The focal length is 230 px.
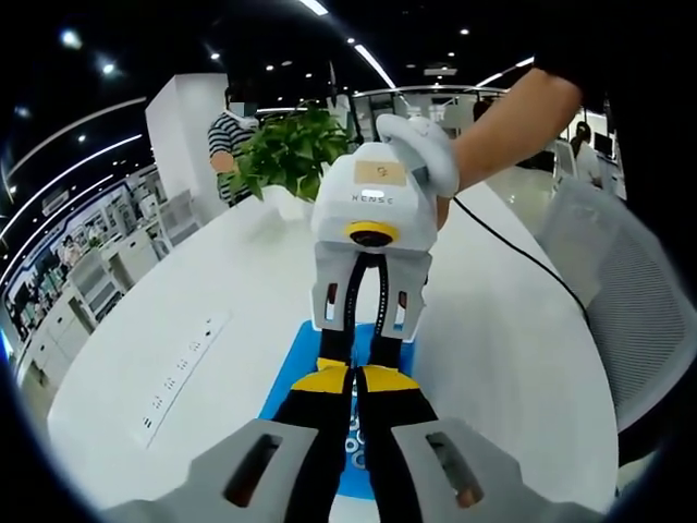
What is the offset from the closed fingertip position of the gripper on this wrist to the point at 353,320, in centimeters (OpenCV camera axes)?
(-0.3, -1.5, 5.0)

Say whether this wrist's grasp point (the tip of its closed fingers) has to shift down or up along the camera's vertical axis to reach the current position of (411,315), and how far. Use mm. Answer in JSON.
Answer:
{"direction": "up", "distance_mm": 21}

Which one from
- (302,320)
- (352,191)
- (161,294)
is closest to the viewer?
(352,191)

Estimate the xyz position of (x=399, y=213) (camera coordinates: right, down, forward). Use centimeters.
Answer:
(2.1, -2.3, 10.3)

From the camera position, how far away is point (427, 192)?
4.83 inches

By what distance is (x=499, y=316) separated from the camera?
0.26 meters

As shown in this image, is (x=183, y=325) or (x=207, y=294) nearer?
(x=183, y=325)

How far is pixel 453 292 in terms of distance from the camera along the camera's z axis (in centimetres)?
31.4

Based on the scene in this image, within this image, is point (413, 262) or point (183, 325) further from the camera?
point (183, 325)

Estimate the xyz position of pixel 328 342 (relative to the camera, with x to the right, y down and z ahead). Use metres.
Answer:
(-0.018, 0.057, 0.157)

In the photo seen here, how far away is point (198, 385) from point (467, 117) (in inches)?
251.11

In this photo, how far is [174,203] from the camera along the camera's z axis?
1767mm

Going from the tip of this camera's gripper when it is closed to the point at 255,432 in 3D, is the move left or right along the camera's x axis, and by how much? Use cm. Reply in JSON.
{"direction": "left", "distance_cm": 3.1}

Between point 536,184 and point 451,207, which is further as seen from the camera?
point 536,184

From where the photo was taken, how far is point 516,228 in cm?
42.6

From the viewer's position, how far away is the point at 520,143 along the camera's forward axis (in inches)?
6.06

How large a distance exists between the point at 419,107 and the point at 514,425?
20.471ft

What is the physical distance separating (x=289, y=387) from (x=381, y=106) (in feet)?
20.82

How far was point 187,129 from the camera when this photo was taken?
6.545 ft

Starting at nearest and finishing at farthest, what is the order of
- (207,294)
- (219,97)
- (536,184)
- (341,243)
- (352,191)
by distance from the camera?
(352,191), (341,243), (207,294), (219,97), (536,184)

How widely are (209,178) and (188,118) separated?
0.94m

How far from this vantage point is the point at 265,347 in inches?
11.31

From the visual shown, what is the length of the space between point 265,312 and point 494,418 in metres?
0.35

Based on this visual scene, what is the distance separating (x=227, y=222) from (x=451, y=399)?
0.96 m

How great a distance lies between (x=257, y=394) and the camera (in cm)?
22.4

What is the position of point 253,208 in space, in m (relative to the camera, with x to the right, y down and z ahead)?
(-0.442, -0.237, 0.932)

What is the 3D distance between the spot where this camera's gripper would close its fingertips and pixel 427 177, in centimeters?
11.2
